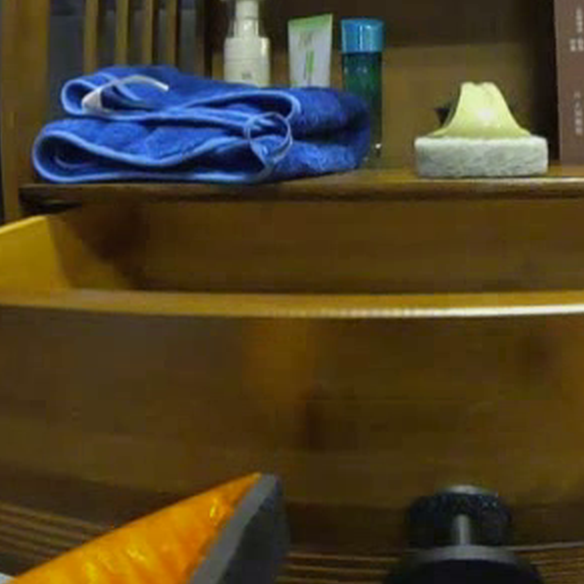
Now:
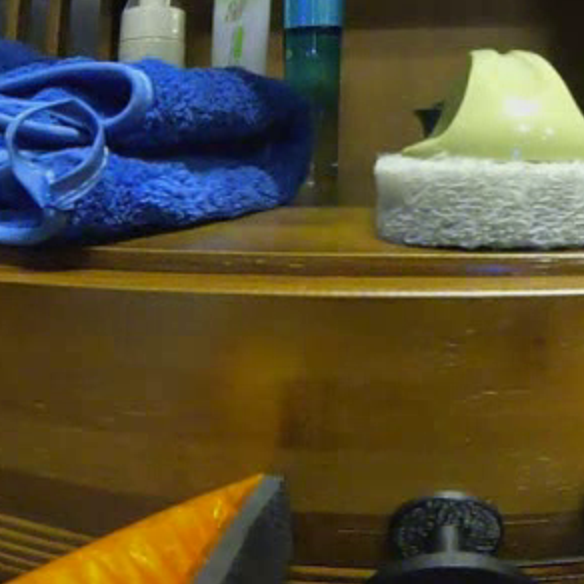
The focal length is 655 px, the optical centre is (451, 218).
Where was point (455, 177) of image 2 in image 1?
[452, 146]
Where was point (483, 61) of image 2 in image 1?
[465, 88]
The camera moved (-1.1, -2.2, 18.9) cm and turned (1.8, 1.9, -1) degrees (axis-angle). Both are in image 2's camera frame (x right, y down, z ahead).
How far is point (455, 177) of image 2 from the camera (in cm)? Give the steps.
In image 1: (452, 146)
Lens distortion: too large to triangulate
Depth ≈ 15.4 cm
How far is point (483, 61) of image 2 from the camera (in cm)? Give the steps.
In image 1: (465, 88)
Lens distortion: too large to triangulate
Depth ≈ 18.1 cm
